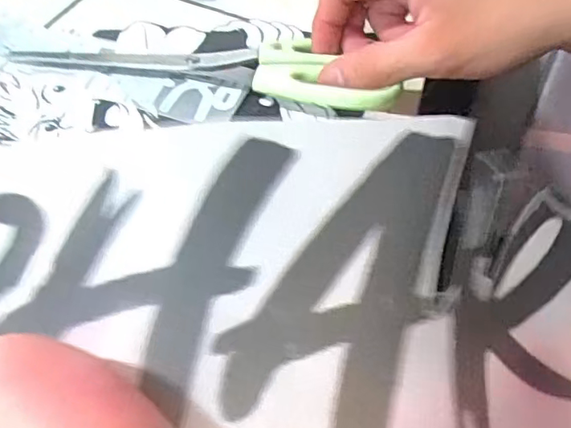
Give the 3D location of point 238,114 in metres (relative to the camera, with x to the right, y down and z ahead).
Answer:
(-0.024, -0.051, 0.297)

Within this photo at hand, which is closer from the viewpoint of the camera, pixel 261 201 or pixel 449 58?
pixel 261 201

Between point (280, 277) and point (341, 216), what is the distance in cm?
1.2

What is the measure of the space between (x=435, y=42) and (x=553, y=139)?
0.45 m

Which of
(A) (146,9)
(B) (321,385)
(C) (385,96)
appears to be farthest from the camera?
(A) (146,9)

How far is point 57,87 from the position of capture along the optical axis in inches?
11.66

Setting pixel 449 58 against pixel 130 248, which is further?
pixel 449 58

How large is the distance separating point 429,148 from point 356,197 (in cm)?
1.3

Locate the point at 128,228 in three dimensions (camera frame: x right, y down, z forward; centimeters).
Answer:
(-2.2, 0.2, 8.1)

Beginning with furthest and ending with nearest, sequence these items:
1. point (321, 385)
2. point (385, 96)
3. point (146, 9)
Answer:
point (146, 9)
point (385, 96)
point (321, 385)

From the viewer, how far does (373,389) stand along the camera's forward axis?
71 millimetres

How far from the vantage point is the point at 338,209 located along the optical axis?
0.08m

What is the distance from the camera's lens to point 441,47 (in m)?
0.26

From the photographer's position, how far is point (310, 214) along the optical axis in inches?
3.13

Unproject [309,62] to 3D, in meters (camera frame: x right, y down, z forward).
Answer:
(0.013, -0.079, 0.301)

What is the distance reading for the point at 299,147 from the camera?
3.27 inches

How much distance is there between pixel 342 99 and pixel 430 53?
0.149ft

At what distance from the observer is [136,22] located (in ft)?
1.09

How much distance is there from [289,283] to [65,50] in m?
0.29

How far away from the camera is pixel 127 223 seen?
81mm

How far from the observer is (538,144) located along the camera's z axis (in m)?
0.65

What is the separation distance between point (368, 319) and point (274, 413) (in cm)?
1.6

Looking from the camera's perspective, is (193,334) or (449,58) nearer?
(193,334)
